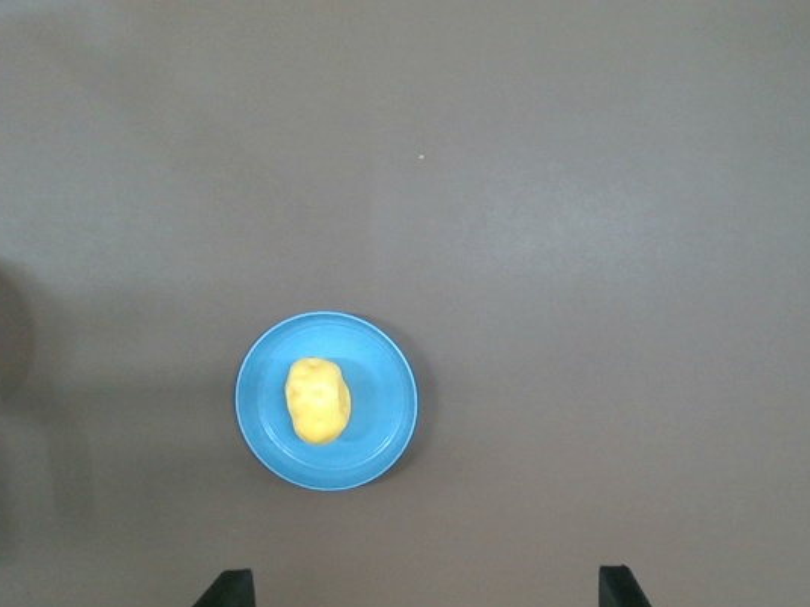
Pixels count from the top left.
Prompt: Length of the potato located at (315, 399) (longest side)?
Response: 3.6 inches

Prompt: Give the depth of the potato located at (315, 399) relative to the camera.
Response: 23.7 inches

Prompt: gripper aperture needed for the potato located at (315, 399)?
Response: 2.5 inches

